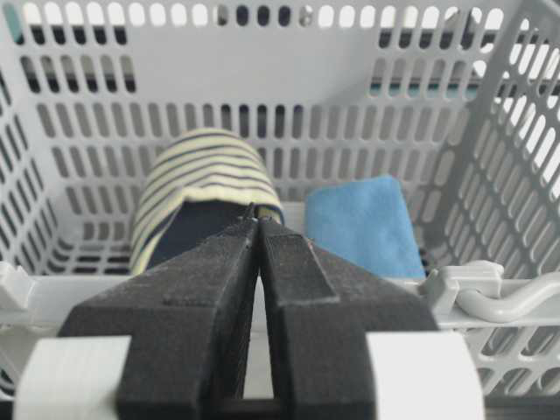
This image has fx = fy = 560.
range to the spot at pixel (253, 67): 17 inches
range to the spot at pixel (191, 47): 16 inches
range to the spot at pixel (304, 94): 17 inches
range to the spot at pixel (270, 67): 17 inches
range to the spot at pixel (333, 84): 17 inches
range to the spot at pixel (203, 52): 16 inches
